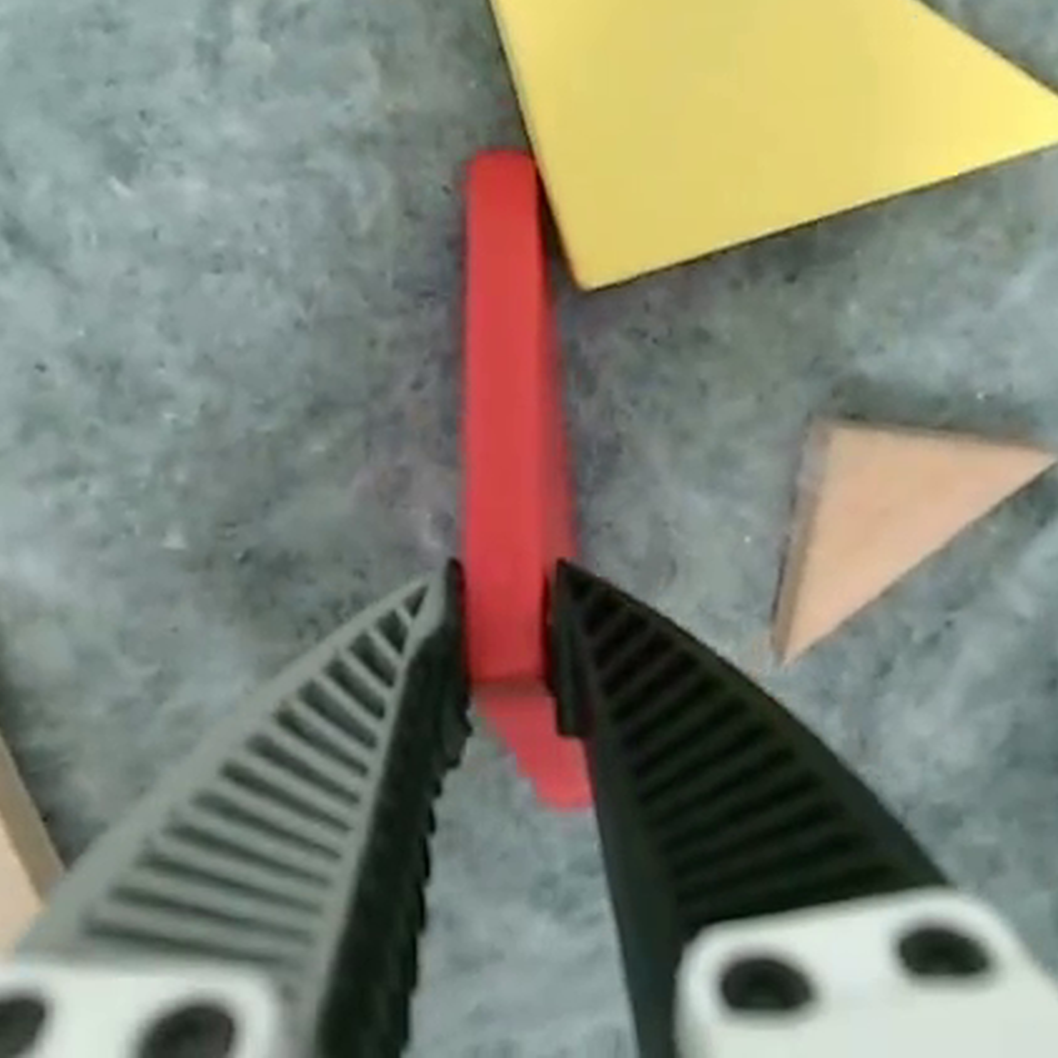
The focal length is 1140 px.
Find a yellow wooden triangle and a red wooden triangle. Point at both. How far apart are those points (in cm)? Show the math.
Yellow wooden triangle: pixel (723, 46), depth ≈ 12.4 cm
Red wooden triangle: pixel (512, 432), depth ≈ 12.0 cm
Difference in the image plane ≈ 4.8 cm
Depth difference = 12.4 - 12.0 = 0.4 cm
Total distance = sqrt(difference in the image plane^2 + depth difference^2) = sqrt(4.8^2 + 0.4^2) = 4.8 cm
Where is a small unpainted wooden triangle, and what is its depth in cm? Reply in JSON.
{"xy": [886, 510], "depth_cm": 14.8}
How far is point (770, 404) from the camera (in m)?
0.146
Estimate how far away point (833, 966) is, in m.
0.069
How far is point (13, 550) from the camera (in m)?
0.137
